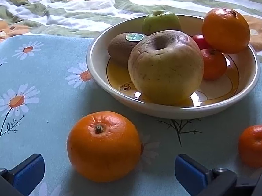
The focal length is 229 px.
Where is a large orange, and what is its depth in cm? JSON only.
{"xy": [104, 146], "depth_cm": 15.9}
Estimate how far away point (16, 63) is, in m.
0.335
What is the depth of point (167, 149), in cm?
19.4
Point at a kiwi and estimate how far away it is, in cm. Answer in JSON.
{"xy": [123, 45], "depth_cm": 25.5}
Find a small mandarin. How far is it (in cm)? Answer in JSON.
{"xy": [258, 146], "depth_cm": 15.0}
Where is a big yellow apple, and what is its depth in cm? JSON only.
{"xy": [166, 66], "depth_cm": 18.2}
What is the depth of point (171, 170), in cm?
17.8
